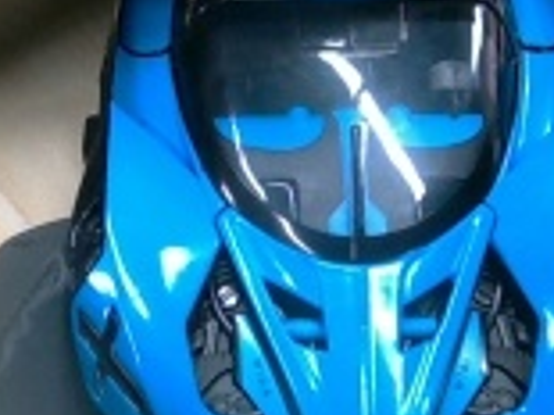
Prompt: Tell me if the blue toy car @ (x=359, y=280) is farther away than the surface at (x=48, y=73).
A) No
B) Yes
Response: A

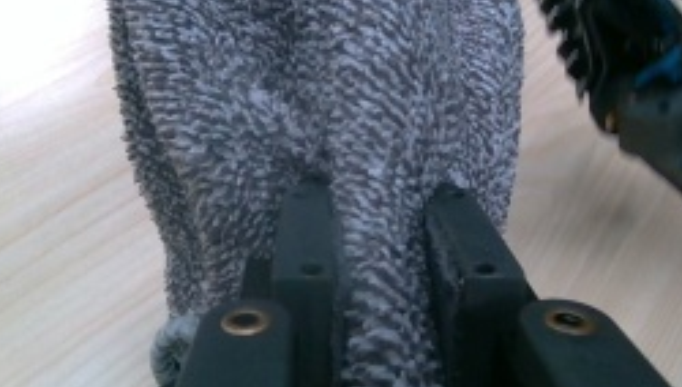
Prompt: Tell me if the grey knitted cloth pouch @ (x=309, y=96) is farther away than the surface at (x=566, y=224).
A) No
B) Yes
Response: A

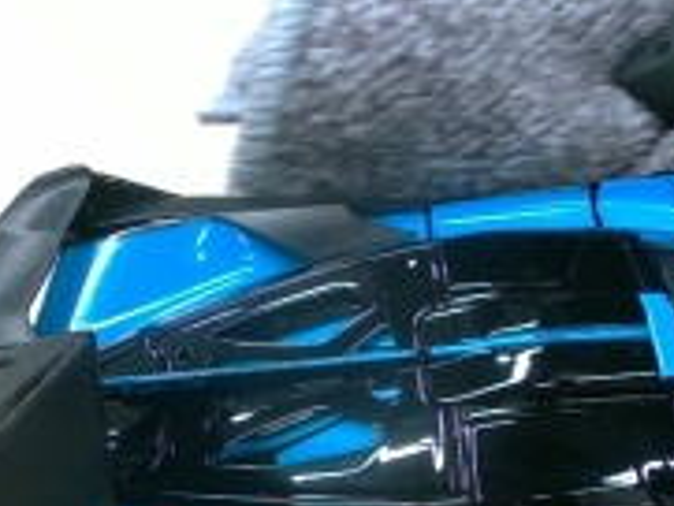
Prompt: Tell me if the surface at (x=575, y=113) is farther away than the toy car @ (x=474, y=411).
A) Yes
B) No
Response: A

